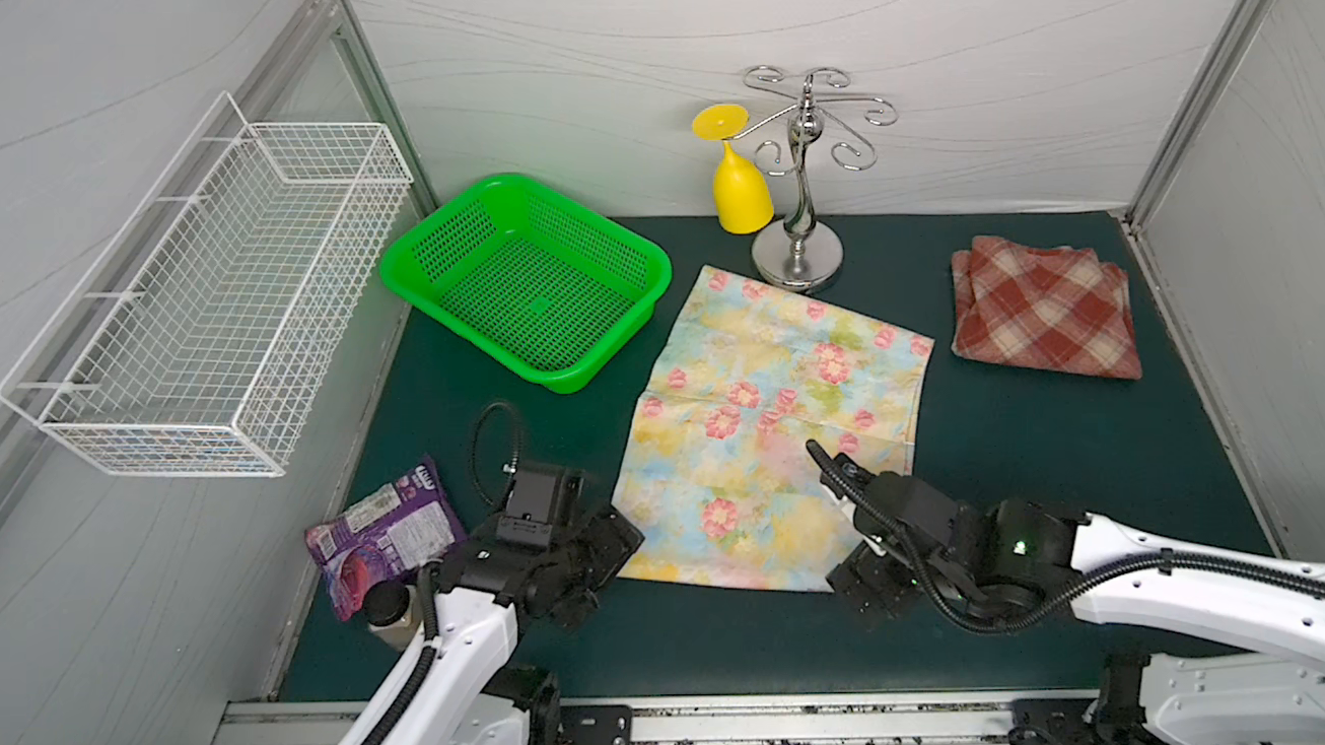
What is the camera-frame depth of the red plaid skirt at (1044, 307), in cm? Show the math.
True size ≈ 26.2 cm
Edge pixels: (952, 295), (1135, 319)
Apparent size = √((1135 - 952)² + (319 - 295)²) = 185 px
Focal length ≈ 740 px
Depth = focal length × true size / apparent size = 740 × 26.2 / 185 = 104.8 cm
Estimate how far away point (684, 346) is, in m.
1.071
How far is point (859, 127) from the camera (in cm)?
95.3
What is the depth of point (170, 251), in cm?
66.9
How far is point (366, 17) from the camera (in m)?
0.991
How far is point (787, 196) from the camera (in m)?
1.076
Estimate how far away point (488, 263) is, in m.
1.169
